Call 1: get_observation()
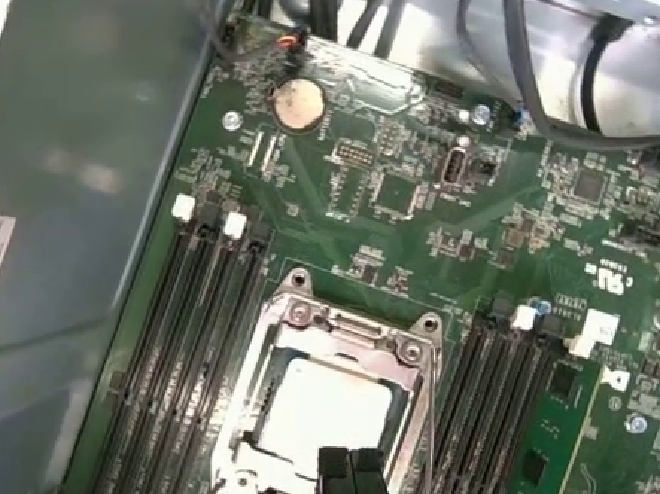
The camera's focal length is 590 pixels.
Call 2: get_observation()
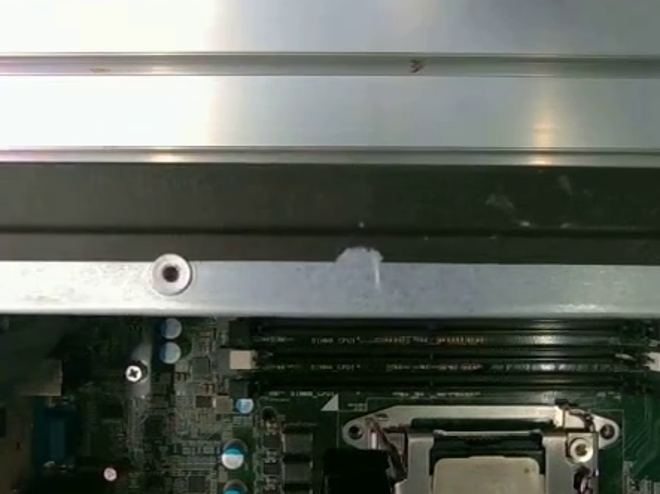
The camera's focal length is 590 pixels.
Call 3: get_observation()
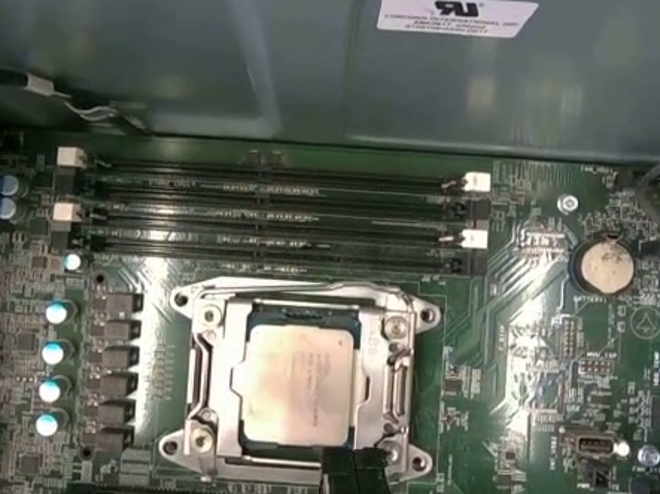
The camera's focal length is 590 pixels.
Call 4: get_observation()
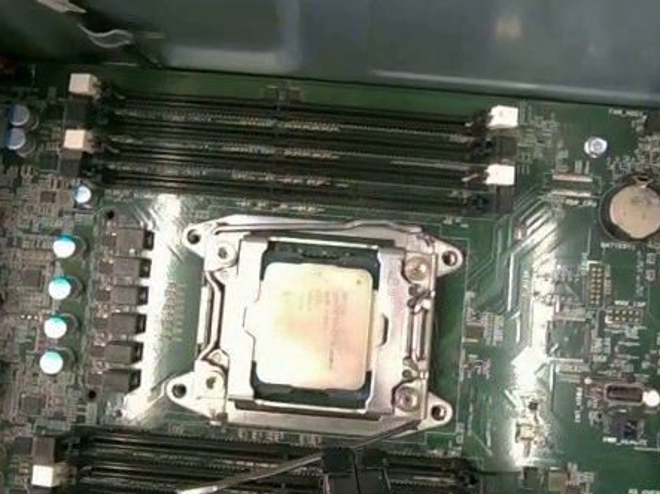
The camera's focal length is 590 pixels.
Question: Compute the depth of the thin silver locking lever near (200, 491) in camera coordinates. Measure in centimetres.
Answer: 20.5 centimeters.

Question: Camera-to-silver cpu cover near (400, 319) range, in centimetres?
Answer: I'd estimate 20.9 centimeters.

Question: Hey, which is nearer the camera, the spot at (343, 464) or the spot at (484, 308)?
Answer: Closer: the spot at (343, 464)

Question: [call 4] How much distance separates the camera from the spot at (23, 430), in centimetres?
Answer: That's 21.0 centimeters.

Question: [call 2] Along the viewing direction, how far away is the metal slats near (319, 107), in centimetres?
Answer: 25.1 centimeters or so.

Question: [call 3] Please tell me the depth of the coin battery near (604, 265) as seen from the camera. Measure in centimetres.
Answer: Its depth is about 22.4 centimeters.

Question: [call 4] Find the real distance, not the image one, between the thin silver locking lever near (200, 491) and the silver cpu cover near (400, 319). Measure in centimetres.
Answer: Roughly 9.2 centimeters in a straight line.

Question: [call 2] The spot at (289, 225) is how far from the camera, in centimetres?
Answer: That's 7.1 centimeters.

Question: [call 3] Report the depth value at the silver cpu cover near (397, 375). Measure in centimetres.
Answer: About 21.8 centimeters from the camera.

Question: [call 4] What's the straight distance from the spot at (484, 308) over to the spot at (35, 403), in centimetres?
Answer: approx 16.7 centimeters

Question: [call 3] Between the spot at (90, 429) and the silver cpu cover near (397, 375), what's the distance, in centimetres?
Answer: It comes to 11.7 centimeters.

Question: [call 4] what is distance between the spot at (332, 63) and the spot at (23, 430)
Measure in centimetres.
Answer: Close to 17.3 centimeters.

